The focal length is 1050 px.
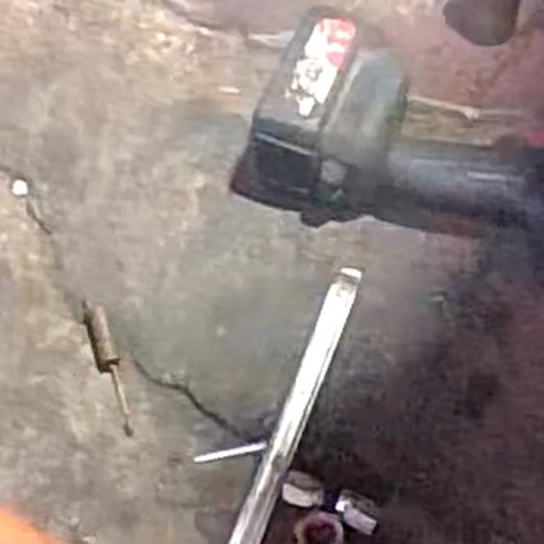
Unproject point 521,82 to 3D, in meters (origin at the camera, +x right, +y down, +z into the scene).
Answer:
(0.173, -0.131, 0.737)

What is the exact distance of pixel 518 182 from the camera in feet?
2.181

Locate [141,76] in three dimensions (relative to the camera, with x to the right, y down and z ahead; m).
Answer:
(-0.094, -0.141, 0.774)

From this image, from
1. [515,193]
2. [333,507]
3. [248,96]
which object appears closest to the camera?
[333,507]

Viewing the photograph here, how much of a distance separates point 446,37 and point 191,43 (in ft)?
0.602

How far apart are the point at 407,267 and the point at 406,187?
0.052 metres

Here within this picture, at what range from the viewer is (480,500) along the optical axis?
60.6 cm

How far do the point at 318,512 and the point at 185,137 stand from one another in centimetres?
28.6

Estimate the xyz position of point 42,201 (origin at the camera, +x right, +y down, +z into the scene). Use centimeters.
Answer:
(-16.1, -4.9, 74.5)

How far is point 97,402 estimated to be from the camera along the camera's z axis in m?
0.670

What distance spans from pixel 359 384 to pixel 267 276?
0.305 ft

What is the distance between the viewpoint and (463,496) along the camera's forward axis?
0.609 metres

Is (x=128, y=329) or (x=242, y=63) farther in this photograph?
(x=242, y=63)

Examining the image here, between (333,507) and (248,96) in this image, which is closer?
(333,507)

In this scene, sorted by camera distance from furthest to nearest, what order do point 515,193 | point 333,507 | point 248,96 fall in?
point 248,96 → point 515,193 → point 333,507

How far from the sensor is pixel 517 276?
66.4 centimetres

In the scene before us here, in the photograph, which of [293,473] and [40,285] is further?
[40,285]

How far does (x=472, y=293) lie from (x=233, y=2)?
0.957 ft

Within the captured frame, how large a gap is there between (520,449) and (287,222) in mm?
210

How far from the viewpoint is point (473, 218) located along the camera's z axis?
2.236 feet

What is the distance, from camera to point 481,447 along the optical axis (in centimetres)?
62.2

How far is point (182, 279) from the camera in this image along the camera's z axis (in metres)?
0.679

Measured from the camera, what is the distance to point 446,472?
618mm
